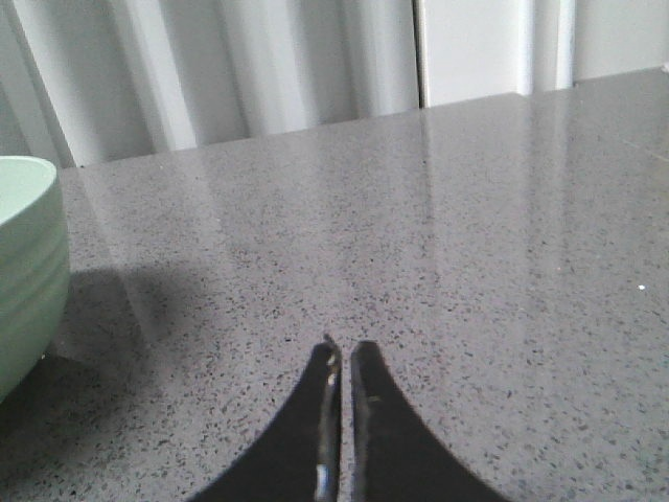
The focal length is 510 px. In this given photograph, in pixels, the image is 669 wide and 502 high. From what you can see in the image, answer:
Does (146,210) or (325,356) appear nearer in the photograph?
(325,356)

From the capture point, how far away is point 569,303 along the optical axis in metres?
0.260

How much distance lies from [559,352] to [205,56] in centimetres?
54.5

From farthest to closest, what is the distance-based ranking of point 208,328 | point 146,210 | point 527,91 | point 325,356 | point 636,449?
1. point 527,91
2. point 146,210
3. point 208,328
4. point 636,449
5. point 325,356

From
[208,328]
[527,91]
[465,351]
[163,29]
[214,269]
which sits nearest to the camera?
[465,351]

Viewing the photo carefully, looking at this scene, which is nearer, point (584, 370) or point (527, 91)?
point (584, 370)

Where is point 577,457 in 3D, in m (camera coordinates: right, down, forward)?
(0.084, 0.077, 0.183)

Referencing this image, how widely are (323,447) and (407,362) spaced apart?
170 mm

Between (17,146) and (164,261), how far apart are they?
0.434 meters

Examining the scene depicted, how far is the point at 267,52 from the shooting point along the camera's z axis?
626 millimetres

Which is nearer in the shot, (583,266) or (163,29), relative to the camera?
(583,266)

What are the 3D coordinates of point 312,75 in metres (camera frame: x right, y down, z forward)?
(-0.033, -0.203, 0.635)

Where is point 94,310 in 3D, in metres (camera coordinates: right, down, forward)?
(-0.153, 0.044, 0.323)

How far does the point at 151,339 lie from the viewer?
28.5 centimetres

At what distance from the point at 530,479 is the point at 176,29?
0.589 metres

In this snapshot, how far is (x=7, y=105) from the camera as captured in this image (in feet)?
2.111

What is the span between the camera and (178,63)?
2.001 ft

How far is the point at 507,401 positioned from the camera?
0.210 m

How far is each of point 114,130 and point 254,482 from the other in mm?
674

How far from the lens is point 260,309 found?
29.6 centimetres

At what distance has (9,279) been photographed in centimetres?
19.8

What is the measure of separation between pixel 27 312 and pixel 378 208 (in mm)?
252

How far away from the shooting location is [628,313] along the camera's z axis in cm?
24.7
